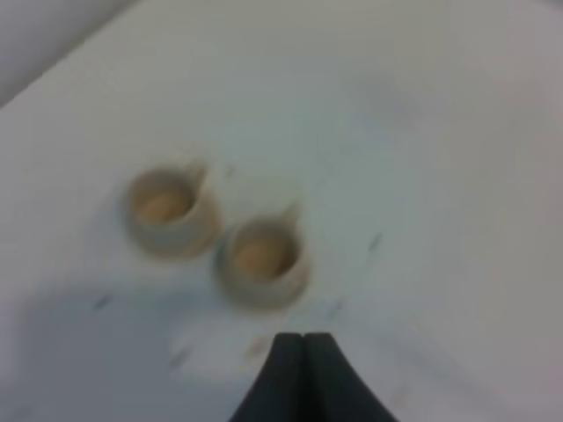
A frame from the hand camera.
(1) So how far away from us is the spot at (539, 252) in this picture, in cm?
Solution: The depth is 39.9 cm.
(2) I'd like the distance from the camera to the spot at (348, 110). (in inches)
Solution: It's 18.2 in away.
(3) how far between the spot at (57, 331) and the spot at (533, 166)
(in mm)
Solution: Estimated: 381 mm.
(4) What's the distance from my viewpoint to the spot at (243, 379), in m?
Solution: It's about 0.350 m away.
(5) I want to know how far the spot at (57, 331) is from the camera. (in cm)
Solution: Roughly 36.5 cm from the viewpoint.
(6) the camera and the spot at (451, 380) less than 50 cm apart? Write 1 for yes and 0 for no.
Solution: 1
